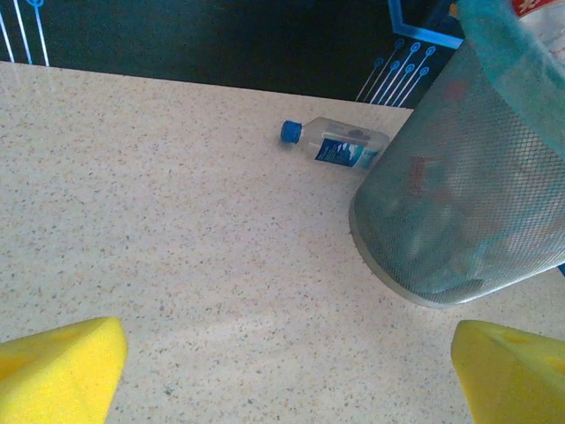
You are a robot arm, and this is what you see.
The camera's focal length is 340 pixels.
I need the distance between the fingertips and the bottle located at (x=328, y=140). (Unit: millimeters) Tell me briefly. My estimate: 418 millimeters.
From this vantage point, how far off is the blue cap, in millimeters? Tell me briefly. Around 488 millimeters.
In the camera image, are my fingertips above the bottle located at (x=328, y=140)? No.
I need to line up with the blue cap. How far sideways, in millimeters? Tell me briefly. Roughly 4 millimeters right.
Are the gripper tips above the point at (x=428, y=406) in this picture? Yes.
